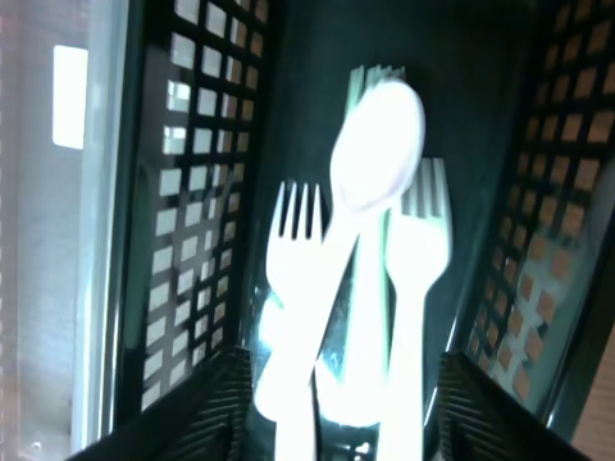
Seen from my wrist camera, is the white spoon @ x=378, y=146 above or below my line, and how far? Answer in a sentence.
You need 1.4 in up.

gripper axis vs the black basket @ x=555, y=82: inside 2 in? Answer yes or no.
No

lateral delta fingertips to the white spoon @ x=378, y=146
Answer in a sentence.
That's 0.5 in to the right.

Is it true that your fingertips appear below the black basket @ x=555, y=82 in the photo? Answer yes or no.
Yes.

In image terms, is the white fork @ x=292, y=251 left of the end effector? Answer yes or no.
Yes

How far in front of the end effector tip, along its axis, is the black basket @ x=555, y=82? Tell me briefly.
Close to 3.0 in.

